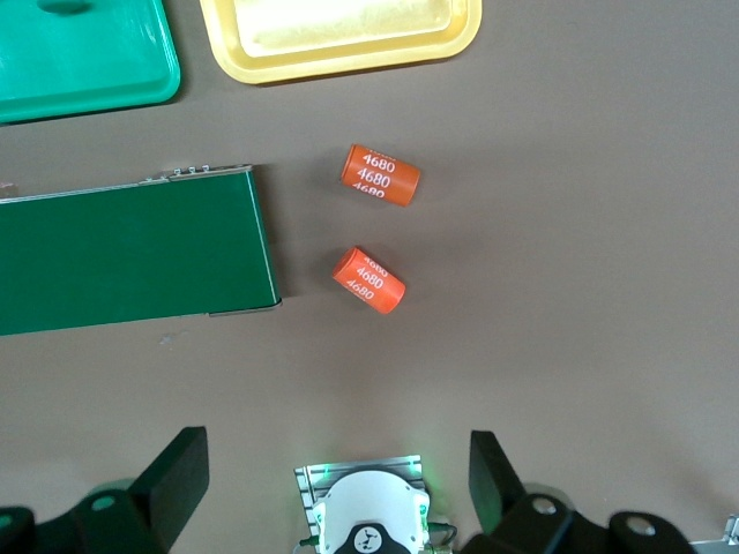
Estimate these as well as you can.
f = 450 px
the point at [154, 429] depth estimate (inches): 26.1
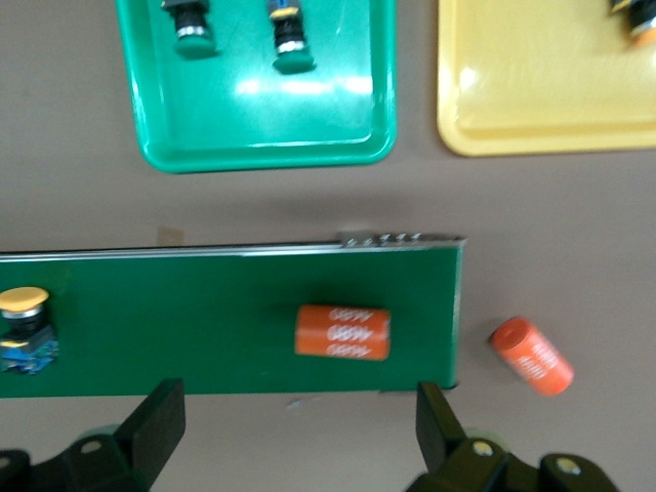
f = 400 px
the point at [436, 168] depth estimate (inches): 16.2
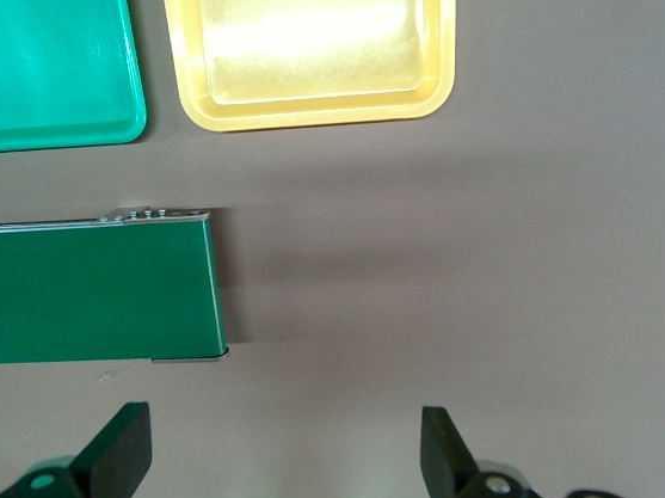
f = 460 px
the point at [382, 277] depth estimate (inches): 21.0
